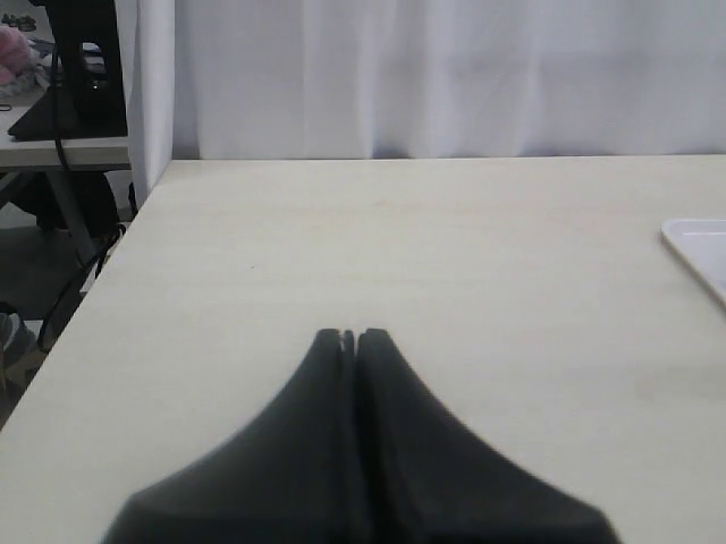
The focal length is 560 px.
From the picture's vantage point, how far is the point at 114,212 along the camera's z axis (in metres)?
0.883

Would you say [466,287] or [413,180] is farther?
[413,180]

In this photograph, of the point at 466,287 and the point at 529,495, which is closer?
the point at 529,495

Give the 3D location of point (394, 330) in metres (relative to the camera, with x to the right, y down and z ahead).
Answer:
(0.025, 0.063, 0.418)

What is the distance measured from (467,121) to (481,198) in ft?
0.370

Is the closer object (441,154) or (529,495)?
(529,495)

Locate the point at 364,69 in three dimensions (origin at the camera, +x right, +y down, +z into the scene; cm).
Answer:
(0.5, -19.5, 61.7)

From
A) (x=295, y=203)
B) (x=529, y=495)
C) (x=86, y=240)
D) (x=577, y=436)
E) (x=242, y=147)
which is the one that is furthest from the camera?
(x=86, y=240)

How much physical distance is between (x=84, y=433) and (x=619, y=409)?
33.1 centimetres

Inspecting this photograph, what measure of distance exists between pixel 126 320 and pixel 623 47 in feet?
1.871

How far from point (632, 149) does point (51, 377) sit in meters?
0.651

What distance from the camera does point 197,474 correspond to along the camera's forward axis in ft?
0.202

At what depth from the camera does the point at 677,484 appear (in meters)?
0.310

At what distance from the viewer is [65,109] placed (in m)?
0.805

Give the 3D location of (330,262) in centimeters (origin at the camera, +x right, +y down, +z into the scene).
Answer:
(-2.7, 1.4, 49.4)

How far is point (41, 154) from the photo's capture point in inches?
28.54

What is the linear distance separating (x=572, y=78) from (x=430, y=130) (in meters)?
0.166

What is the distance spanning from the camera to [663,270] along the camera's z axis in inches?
19.00

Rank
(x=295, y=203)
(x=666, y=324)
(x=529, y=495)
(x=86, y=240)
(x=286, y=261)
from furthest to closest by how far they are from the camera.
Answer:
(x=86, y=240), (x=295, y=203), (x=286, y=261), (x=666, y=324), (x=529, y=495)

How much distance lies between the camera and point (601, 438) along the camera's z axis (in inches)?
13.26

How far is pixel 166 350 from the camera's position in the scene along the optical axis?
40.2cm

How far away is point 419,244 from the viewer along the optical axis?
519 millimetres

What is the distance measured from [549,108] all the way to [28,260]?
1.378 m
